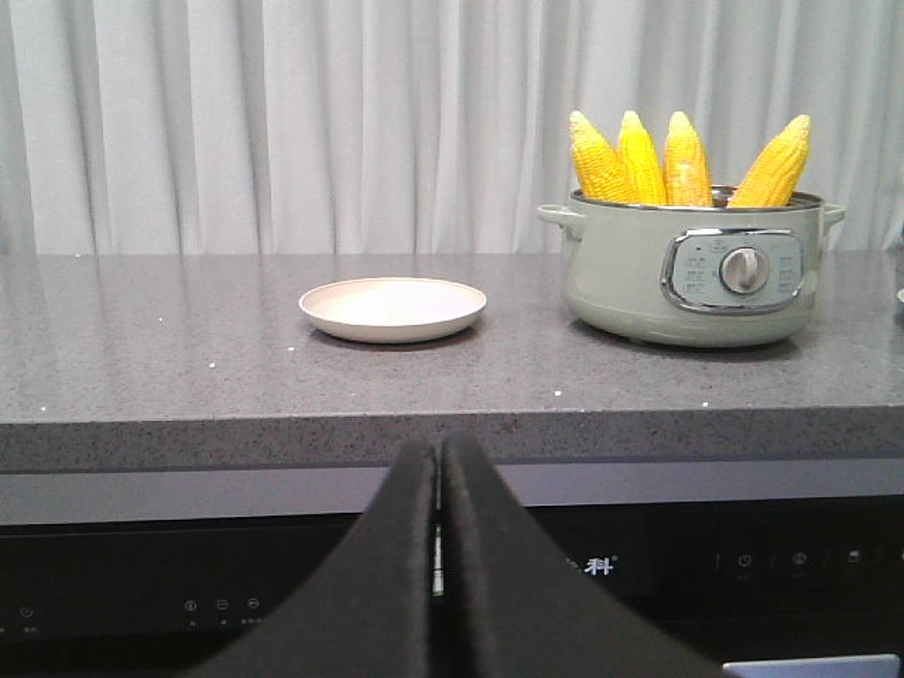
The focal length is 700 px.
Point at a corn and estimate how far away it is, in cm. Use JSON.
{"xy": [687, 160], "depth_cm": 76.2}
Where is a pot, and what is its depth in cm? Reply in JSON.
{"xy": [695, 267], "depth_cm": 59.9}
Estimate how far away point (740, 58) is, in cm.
108.0
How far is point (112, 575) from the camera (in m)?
0.545
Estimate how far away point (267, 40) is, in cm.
102.6
